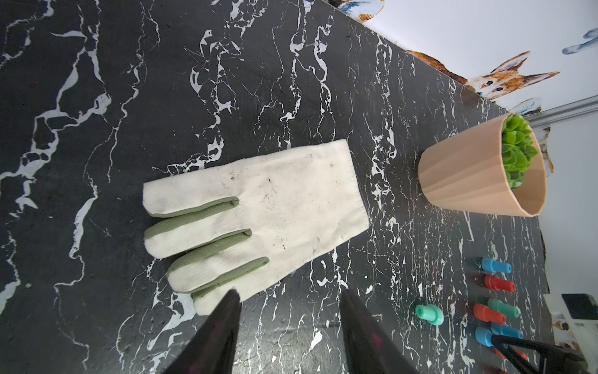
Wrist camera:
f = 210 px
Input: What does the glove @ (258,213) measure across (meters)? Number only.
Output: 0.136
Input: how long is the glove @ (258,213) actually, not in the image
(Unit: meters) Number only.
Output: 0.257
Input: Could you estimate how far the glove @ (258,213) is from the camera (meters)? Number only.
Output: 0.234
